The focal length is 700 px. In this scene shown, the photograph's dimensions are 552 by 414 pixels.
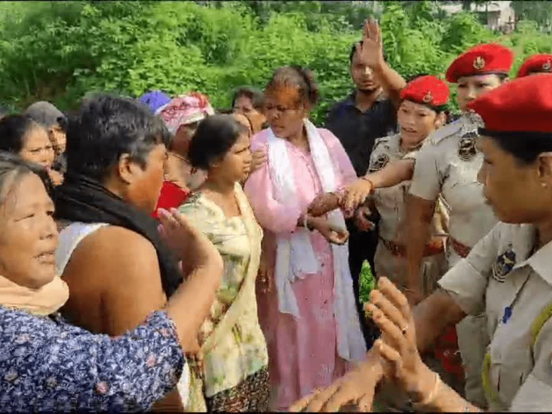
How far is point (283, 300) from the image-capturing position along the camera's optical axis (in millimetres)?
3534

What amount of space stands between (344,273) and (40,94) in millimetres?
11468

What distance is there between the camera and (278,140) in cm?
362

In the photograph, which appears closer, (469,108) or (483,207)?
(469,108)

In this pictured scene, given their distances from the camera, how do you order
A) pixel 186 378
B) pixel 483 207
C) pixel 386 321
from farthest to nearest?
pixel 483 207 > pixel 186 378 > pixel 386 321

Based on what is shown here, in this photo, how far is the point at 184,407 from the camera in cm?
216

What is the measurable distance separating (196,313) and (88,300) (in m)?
0.34

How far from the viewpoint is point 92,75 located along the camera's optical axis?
43.4ft

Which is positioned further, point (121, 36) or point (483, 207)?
point (121, 36)

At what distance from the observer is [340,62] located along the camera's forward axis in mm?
11477

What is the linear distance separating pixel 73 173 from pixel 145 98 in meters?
2.59

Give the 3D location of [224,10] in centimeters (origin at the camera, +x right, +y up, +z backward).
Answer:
(-115, 442, -1575)

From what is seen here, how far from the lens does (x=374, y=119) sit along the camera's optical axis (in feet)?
14.7

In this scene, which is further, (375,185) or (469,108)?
(375,185)

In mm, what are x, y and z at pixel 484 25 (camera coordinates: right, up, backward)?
(4746, 4129, -15652)

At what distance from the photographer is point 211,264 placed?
1956mm

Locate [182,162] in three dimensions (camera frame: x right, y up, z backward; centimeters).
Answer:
(-49, 23, -366)

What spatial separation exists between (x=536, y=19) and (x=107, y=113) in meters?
23.4

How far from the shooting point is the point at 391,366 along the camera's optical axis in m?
1.47

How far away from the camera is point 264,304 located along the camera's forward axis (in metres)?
3.63

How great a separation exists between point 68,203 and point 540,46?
1574 centimetres

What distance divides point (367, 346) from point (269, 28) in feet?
42.7

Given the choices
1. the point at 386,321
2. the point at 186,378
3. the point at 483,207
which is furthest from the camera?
the point at 483,207
